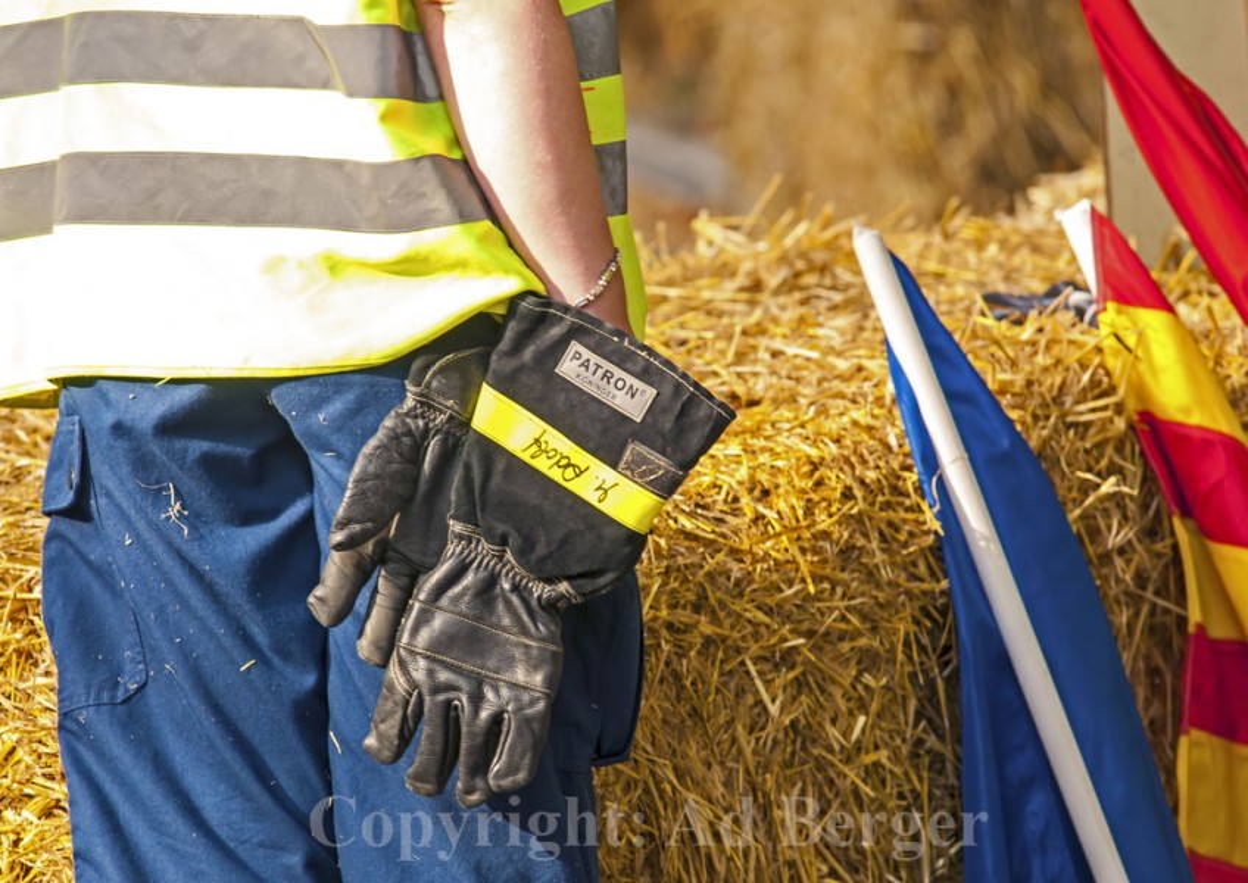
What's the real length of the black leather glove near (533, 539), longest dimension? (Unit: cm) Tell me briefly.
It comes to about 34 centimetres.
If you stretched a string from the white label patch near (607, 381) straight to the trouser pocket near (84, 587), how long would it be? (Unit: cm) Tell me briefly.
Just about 41 centimetres.
Can you estimate how long the trouser pocket near (84, 587) is? (Unit: cm) Tell me briefly.
It comes to about 20 centimetres.
check: width of the yellow tape on glove near (565, 461) < 1 centimetre? (Y/N)
N
larger object among the white label patch near (607, 381) and the yellow tape on glove near (565, 461)? Tell me briefly.
The yellow tape on glove is physically larger.
